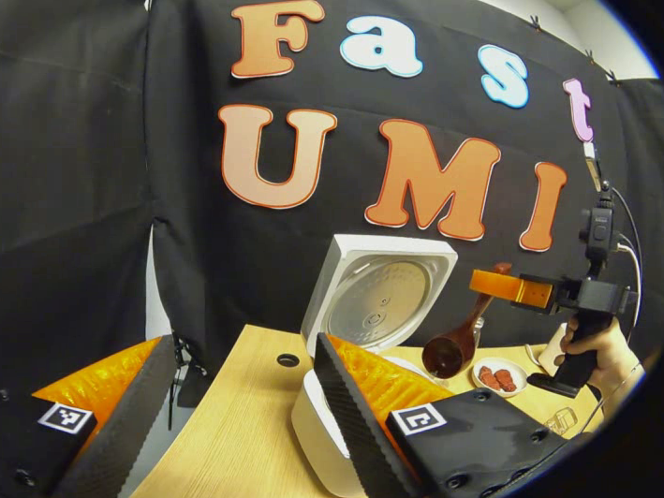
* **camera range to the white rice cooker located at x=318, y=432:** 36.1 cm
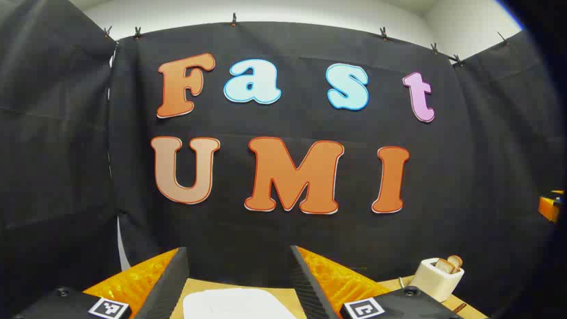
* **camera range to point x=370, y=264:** 82.0 cm
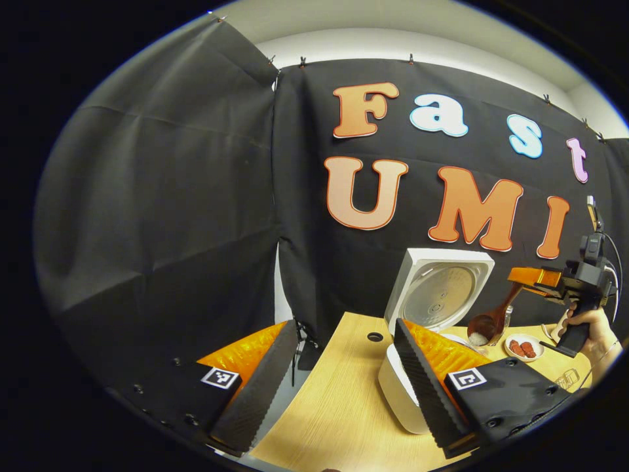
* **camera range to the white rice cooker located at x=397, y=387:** 28.6 cm
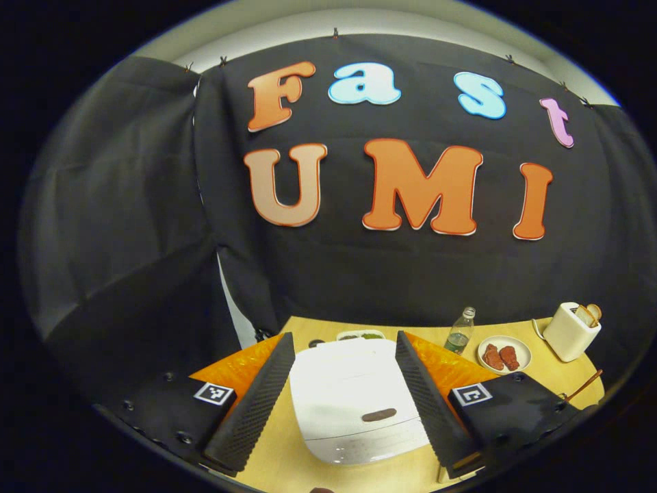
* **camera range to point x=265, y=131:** 65.6 cm
